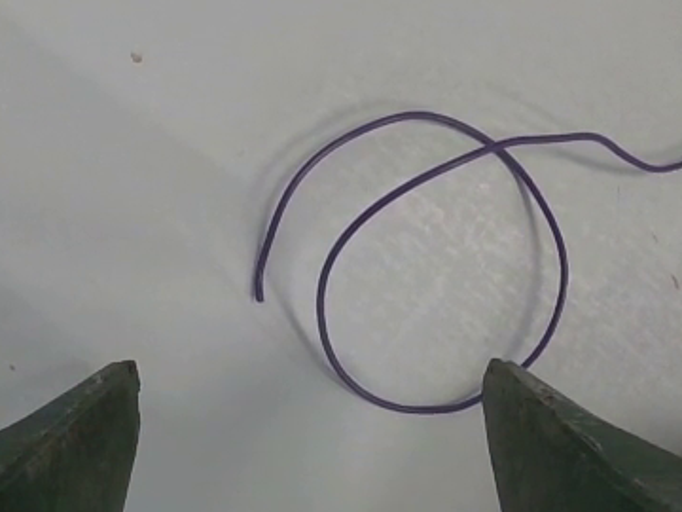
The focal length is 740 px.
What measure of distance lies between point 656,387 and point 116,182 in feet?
0.515

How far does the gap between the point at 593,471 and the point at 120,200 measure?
11.8 cm

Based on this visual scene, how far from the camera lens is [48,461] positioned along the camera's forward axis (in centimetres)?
9.8

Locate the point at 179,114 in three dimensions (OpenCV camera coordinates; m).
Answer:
(-0.037, -0.033, 0.170)

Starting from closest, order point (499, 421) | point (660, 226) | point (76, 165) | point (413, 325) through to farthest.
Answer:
point (499, 421), point (76, 165), point (413, 325), point (660, 226)

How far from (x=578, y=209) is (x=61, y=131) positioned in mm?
133

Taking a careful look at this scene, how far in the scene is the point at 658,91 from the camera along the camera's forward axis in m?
0.209

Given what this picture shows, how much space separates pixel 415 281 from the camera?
188 millimetres

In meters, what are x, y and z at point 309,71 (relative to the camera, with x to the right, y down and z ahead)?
(-0.008, -0.045, 0.180)

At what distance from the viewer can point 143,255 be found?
6.63 inches

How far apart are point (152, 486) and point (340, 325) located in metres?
0.059

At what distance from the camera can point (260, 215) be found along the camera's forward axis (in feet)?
0.579

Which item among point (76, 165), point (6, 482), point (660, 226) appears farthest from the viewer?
point (660, 226)

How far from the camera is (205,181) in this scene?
172 millimetres

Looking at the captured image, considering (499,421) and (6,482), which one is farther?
(499,421)

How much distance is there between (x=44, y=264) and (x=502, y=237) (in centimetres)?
11.4

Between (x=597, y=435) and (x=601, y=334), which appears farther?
(x=601, y=334)

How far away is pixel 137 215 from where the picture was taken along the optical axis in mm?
168

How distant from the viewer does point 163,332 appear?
0.170 m

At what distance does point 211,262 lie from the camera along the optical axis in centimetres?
17.3

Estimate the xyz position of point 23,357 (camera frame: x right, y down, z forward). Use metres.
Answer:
(-0.071, 0.022, 0.161)

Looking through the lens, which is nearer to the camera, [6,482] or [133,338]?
[6,482]

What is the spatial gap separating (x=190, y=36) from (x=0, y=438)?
0.345ft
